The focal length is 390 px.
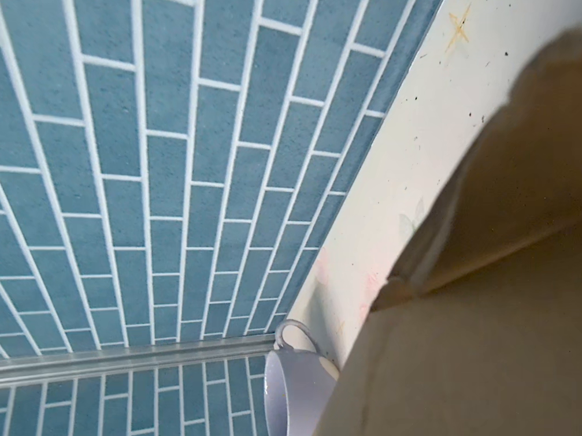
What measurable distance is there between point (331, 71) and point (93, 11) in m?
0.19

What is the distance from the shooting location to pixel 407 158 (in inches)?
13.87

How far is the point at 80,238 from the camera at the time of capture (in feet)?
1.73

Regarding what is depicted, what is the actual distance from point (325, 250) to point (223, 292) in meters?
0.23

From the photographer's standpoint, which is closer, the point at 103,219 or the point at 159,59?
the point at 159,59

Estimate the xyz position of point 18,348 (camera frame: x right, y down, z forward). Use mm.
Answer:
(-423, 200, 713)

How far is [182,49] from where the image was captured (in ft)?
1.19

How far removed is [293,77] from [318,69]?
25 millimetres

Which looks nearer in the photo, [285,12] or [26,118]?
[285,12]

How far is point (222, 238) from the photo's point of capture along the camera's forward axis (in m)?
0.57

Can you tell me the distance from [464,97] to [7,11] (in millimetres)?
328

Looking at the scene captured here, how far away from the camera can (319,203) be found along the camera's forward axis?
536 millimetres

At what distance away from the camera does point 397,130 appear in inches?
14.72

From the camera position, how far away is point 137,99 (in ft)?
1.29

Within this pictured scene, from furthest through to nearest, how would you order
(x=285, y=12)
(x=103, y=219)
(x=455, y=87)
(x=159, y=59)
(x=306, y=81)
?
(x=103, y=219) → (x=306, y=81) → (x=159, y=59) → (x=285, y=12) → (x=455, y=87)

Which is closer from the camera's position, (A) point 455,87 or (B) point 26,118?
(A) point 455,87

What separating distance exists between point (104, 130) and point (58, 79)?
0.05m

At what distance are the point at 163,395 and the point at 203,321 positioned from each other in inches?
6.16

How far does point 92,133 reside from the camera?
416mm

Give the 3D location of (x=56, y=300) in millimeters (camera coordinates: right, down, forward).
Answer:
(-318, 113, 622)

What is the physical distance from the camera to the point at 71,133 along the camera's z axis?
413mm

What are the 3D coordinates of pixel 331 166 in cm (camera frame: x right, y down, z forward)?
(5.4, -5.8, 48.6)

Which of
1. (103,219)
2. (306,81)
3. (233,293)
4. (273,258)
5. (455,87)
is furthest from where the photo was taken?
(233,293)
